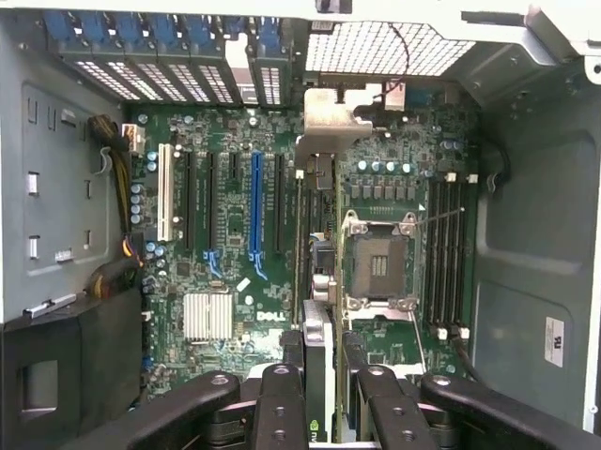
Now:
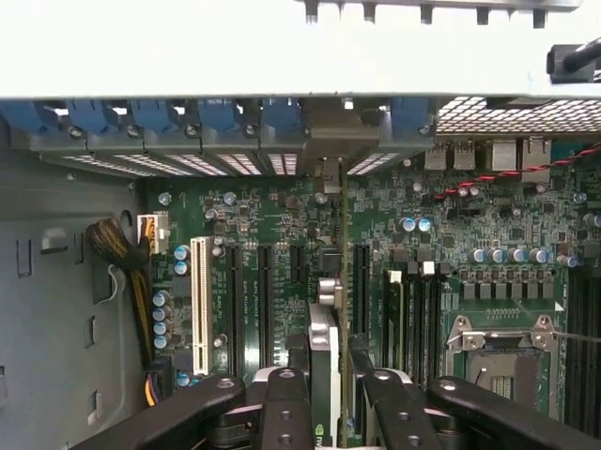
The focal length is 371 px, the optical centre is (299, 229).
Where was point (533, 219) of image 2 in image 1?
[404, 143]
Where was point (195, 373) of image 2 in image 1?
[159, 240]
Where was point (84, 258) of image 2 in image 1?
[86, 138]
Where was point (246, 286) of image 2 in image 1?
[198, 183]
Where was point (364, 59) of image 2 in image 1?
out of view
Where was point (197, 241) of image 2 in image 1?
[163, 146]
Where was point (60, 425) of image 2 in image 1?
[67, 233]
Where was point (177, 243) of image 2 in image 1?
[150, 150]
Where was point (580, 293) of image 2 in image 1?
[435, 196]
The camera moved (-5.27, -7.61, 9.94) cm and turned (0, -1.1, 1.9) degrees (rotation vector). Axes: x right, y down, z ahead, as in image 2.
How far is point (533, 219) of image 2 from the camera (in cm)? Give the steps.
In image 1: (404, 143)
Lens distortion: small
Without the rotation = (404, 143) rotated by (0, 1.1, -1.9) degrees = (409, 139)
Shift in x = 409 - 533 = -124 px
Pixels from centre = 409 - 299 = 110 px
Depth = (focal length * move right - pixels from centre * move ahead) / shift = (371 * (-5.27) - 110 * 9.94) / (-124) = (-1955.17 - 1093.4) / (-124) = -3048.57 / (-124) = 24.6 cm
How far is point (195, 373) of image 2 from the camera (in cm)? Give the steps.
In image 1: (159, 240)
Lens distortion: small
Without the rotation = (159, 240) rotated by (0, 1.1, -1.9) degrees = (168, 244)
Shift in y = 244 - 373 = -129 px
Pixels from centre = 244 - 229 = 15 px
Depth = (focal length * move down - pixels from centre * move ahead) / shift = (371 * (-7.61) - 15 * 9.94) / (-129) = (-2823.31 - 149.1) / (-129) = -2972.41 / (-129) = 23.0 cm
